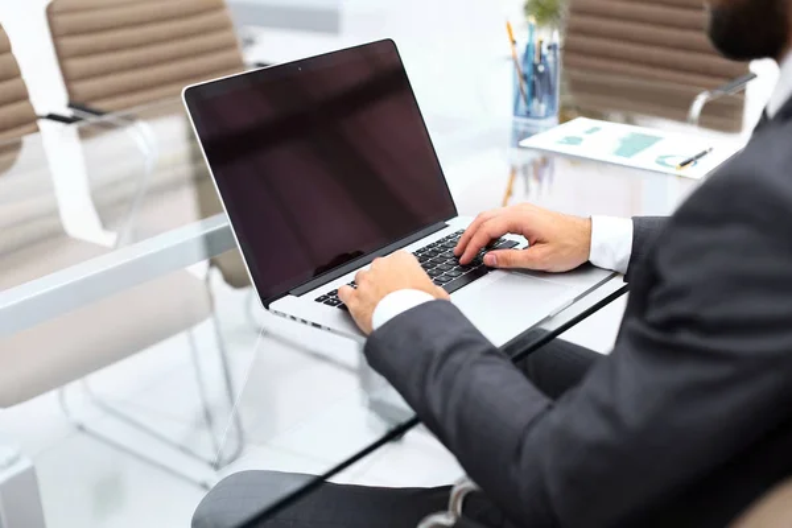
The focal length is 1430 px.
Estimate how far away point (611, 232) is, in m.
1.514
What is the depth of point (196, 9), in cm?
246.5
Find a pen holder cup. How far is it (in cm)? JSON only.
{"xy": [539, 87], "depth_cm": 198.2}
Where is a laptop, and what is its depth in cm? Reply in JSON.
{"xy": [350, 190], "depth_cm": 156.0}
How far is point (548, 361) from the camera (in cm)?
161.0
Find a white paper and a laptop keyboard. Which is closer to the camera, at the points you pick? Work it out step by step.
White paper: pixel (634, 147), depth ≈ 187.1 cm
Laptop keyboard: pixel (440, 265), depth ≈ 151.5 cm
Compare the depths: 151.5 < 187.1
Closer to the camera: laptop keyboard
